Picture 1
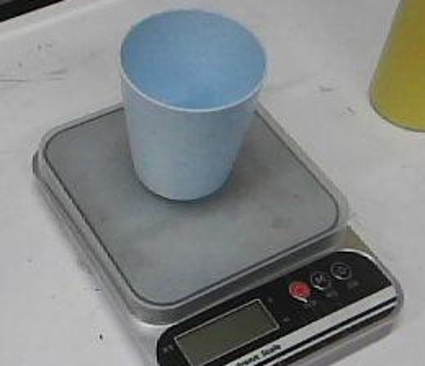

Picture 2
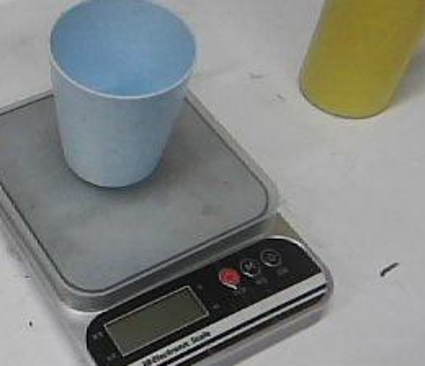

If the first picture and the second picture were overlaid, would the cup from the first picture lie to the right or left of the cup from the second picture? Right
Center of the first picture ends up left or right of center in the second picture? Left
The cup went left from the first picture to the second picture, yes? Yes
